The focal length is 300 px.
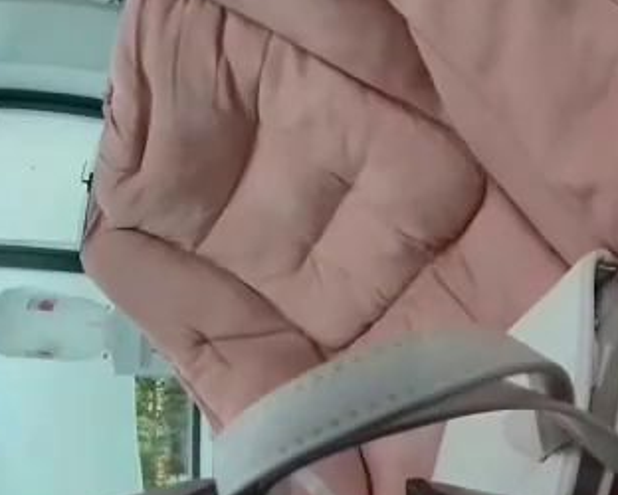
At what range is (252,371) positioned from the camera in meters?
0.43

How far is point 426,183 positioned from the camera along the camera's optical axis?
346mm

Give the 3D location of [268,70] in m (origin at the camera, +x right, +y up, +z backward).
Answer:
(-0.048, 0.216, -0.360)

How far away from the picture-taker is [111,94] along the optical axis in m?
0.41

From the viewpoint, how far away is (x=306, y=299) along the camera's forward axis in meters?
0.47

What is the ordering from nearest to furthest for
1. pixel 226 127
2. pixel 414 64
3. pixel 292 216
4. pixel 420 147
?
pixel 414 64 < pixel 420 147 < pixel 226 127 < pixel 292 216

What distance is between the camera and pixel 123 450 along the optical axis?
137.9cm

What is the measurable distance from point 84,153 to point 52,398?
4.642 feet

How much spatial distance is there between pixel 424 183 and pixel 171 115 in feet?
1.07

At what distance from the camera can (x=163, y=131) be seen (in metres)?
0.40

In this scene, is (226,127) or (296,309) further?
(296,309)

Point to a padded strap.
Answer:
(397, 379)

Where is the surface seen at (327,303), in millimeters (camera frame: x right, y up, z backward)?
(29, -86, -460)

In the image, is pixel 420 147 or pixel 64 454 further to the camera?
pixel 64 454

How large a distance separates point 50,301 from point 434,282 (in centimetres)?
130.2

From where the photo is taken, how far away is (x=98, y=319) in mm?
1033

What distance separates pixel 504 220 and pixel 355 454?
362 mm

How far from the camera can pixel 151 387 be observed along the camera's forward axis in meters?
1.58
